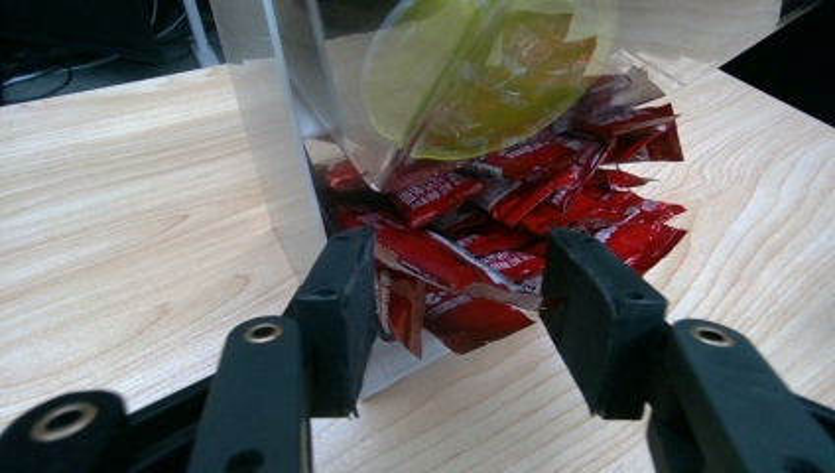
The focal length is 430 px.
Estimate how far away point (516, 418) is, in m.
0.201
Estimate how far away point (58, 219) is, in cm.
25.6
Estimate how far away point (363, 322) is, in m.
0.087
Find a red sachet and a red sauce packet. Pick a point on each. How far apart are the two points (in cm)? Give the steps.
Red sachet: at (434, 198), depth ≈ 12.5 cm
Red sauce packet: at (400, 290), depth ≈ 12.9 cm
Offset across the image ≈ 2.9 cm
Depth offset = 12.9 − 12.5 = 0.4 cm
Total distance = √(offset across the image² + depth offset²) = √(2.9² + 0.4²) = 2.9 cm
